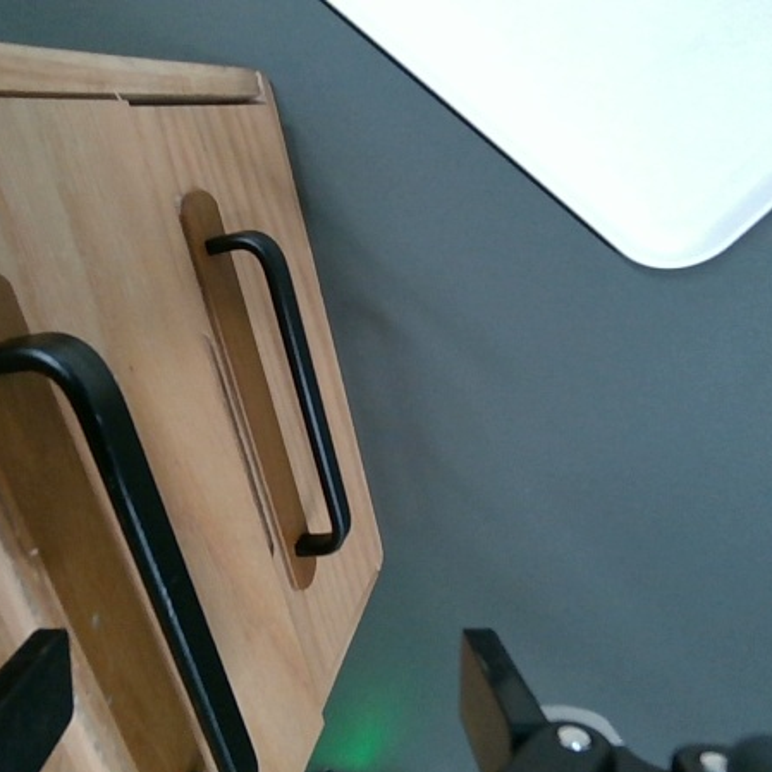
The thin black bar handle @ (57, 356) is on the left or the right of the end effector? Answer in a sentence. To grasp the thin black bar handle @ (57, 356), the jaws have to slide left.
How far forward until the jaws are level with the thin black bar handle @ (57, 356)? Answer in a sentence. Projected onto the approach axis, the distance from the fingertips to the thin black bar handle @ (57, 356) comes to 17 millimetres.
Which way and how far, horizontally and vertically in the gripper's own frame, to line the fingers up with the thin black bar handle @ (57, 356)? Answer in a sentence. The gripper should go 51 millimetres to the left and 66 millimetres up.
